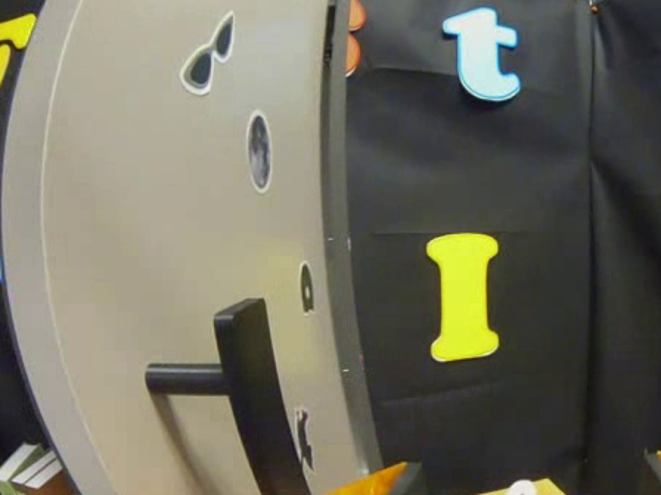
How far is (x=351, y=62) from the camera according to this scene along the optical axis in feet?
3.705

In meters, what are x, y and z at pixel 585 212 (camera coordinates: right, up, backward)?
(0.683, 0.115, -1.181)

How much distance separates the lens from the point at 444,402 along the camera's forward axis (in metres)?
1.171

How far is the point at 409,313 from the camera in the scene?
3.787 ft

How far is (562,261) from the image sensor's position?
117.8 cm

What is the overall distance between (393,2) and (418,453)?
1.371 metres

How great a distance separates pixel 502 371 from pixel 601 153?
2.474 feet

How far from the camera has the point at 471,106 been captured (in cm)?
114.8

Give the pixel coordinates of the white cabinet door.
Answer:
(161, 201)

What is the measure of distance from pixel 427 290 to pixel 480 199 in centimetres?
29.3

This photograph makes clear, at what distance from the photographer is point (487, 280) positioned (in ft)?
3.815

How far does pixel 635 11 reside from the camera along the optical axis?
984mm

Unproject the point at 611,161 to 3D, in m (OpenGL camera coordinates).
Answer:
(0.736, 0.281, -1.122)

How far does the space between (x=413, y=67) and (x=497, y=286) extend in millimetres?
680

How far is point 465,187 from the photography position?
1.152m
